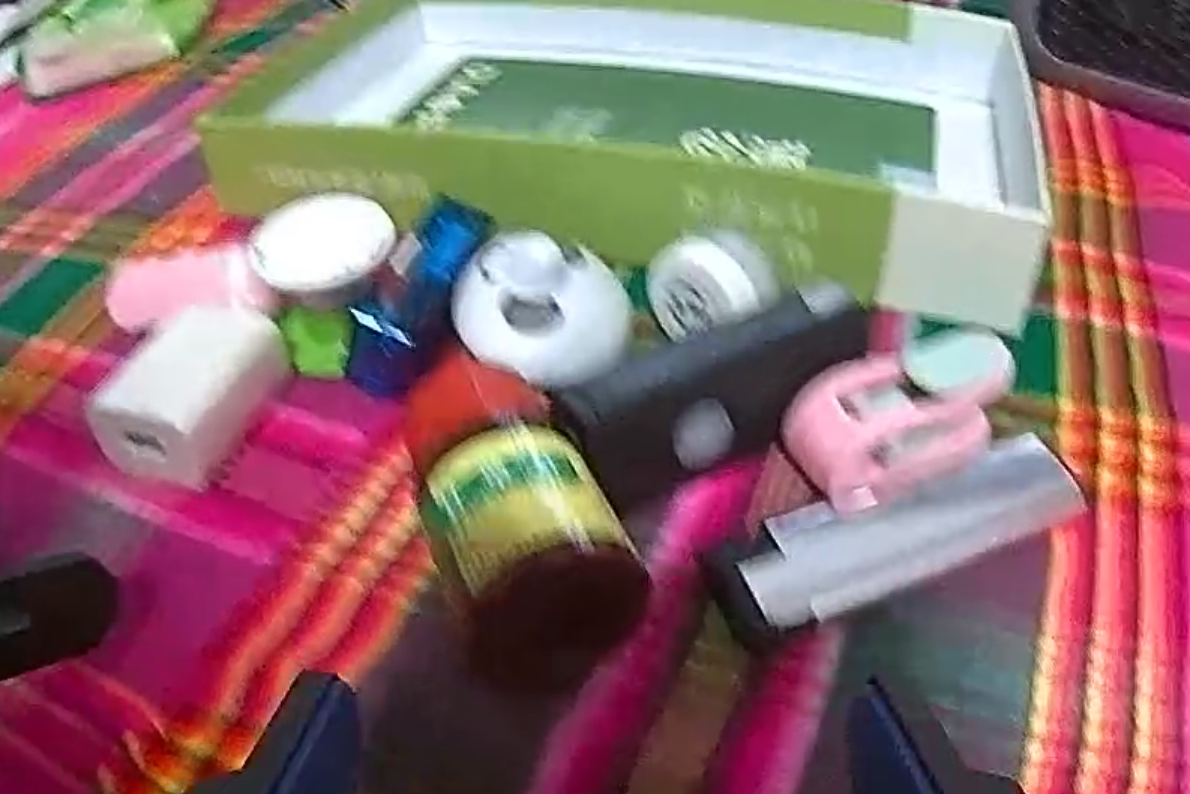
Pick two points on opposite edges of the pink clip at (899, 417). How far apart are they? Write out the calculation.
Physical size ≈ 2.7 cm
Edges: (871, 357), (929, 479)
Apparent size = √((929 − 871)² + (479 − 357)²) = 135 px
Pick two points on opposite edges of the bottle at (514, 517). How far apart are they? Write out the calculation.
Physical size ≈ 2.8 cm
Edges: (436, 562), (591, 475)
Apparent size = √((591 − 436)² + (562 − 475)²) = 178 px
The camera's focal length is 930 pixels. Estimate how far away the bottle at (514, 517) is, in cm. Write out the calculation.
Depth = focal length × physical size / apparent size = 930 × 2.8 / 178 = 14.6 cm
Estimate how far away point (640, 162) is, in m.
0.214
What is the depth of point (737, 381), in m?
0.177
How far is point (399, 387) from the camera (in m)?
0.204
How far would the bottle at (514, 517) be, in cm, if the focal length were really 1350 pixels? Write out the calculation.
Depth = focal length × physical size / apparent size = 1350 × 2.8 / 178 = 21.2 cm
